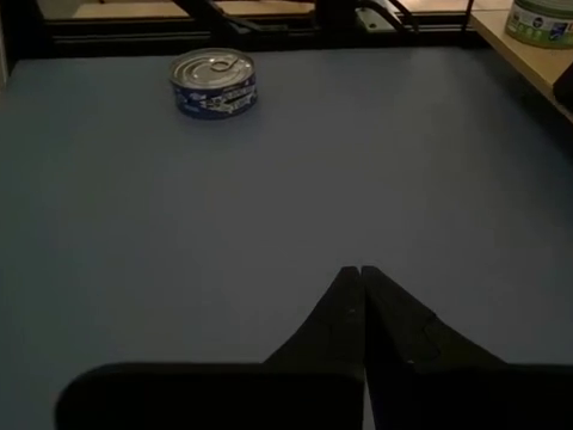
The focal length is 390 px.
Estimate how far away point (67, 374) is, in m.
0.207
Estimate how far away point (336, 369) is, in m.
0.035
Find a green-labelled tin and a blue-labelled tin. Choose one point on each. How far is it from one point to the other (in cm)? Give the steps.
Green-labelled tin: pixel (540, 30), depth ~ 39.9 cm
Blue-labelled tin: pixel (214, 71), depth ~ 37.7 cm
Difference across the image ~ 33.6 cm
Depth difference = 39.9 - 37.7 = 2.2 cm
Total distance = sqrt(difference across the image**2 + depth difference**2) = sqrt(33.6**2 + 2.2**2) = 33.7 cm
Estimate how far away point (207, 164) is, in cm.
32.9
